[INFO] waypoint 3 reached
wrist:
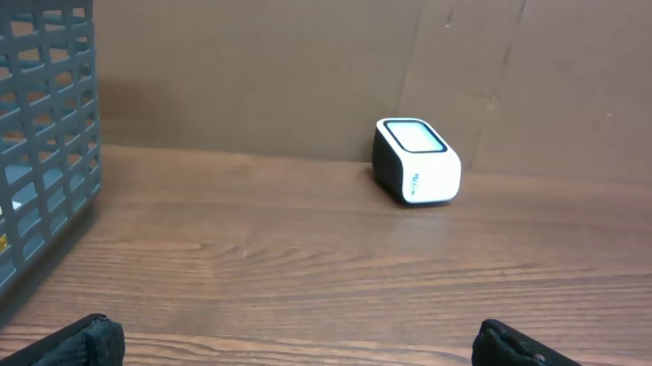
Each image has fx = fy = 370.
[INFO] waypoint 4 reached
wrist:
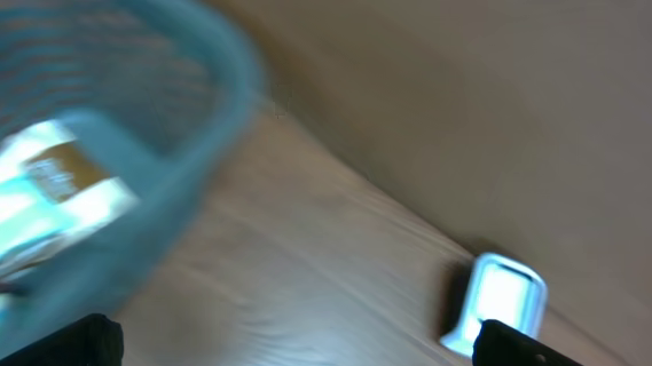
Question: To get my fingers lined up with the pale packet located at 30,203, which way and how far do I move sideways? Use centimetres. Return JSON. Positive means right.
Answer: {"right_cm": -28.2}

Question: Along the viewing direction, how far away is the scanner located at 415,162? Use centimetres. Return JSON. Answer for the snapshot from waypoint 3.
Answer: {"estimate_cm": 48.0}

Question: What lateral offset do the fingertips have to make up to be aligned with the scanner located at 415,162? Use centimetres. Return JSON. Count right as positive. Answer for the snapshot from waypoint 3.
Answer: {"right_cm": 15.5}

